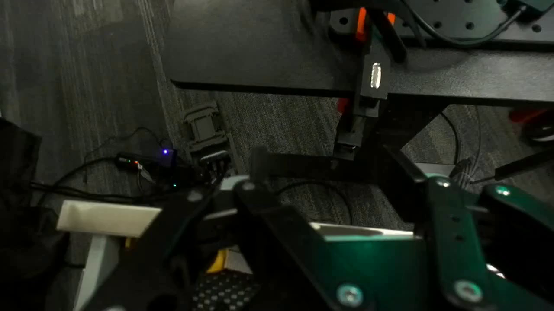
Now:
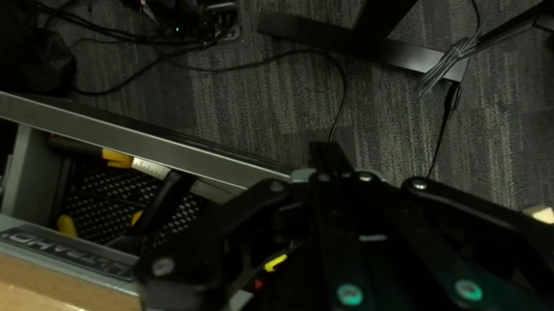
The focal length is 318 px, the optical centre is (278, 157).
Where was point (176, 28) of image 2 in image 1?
[174, 184]
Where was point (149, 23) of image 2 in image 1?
[146, 183]
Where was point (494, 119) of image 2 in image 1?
hidden
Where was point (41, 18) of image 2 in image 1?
[35, 197]
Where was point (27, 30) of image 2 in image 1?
[19, 212]
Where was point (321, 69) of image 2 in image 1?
[322, 197]
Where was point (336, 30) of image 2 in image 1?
[329, 160]
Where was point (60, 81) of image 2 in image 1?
[52, 259]
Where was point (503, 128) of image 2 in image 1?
hidden
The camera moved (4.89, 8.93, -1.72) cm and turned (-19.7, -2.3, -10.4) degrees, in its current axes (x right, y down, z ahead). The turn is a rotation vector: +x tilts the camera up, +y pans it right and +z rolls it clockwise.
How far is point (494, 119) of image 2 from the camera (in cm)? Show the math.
In image 1: hidden, so can't triangulate
Depth: about 97.1 cm
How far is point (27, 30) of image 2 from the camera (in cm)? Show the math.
In image 1: (19, 212)
Lens distortion: small
With the camera's turn undone = (19, 212) rotated by (19.7, 2.3, 10.4) degrees = (38, 56)
Disparity in y = 56 - 30 = 26 px
Pixels from centre = 56 - 157 = -101 px
Depth = (focal length * move down - pixels from centre * move ahead) / disparity = (318 * 8.93 - (-101) * (-1.72)) / 26 = (2839.74 - 173.72) / 26 = 2666.02 / 26 = 102.5 cm
